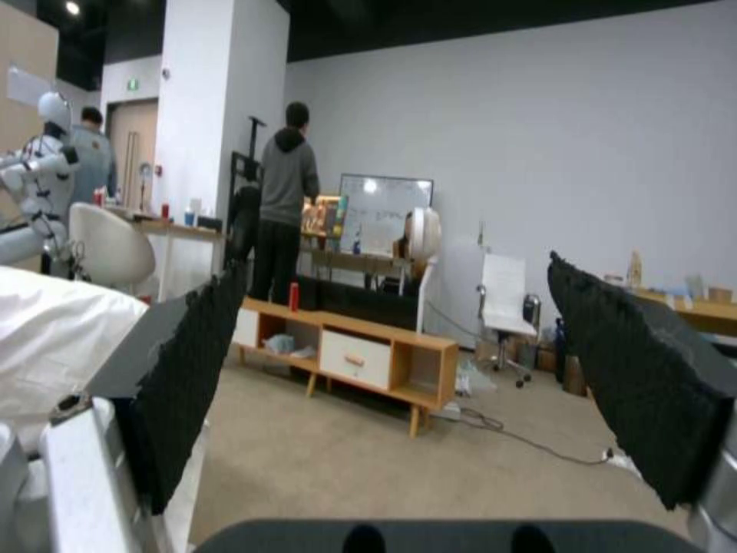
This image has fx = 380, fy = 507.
What's the distance from my viewpoint to pixel (679, 149)? Round it. Reply in plain English.
Answer: 3.8 metres or so.
In three-dimensional space, how far apart are pixel (382, 188) and pixel (679, 149)? Round it. Reply in plain English.
Answer: Close to 3.3 metres.
quick q: pixel (551, 110) farther from cam than pixel (134, 87)?
Answer: no
Who's closer to the camera, pixel (382, 188) or pixel (628, 226)? Reply in plain English.
Answer: Pixel (628, 226) is in front.
depth from camera for pixel (117, 56)
Round it. Reply in plain English.
Answer: The depth is 6.1 metres.
Please give distance of pixel (134, 87) from pixel (522, 459). Round it. Reply in plain English.
Answer: 6.6 metres
What's the camera's distance to pixel (522, 459)? Round it. Reply in plain English.
Answer: 1.9 metres or so.
Measure the straight-line distance from pixel (551, 110) to pixel (117, 56). Round it. Reply in plain English.
Answer: About 6.6 metres apart.
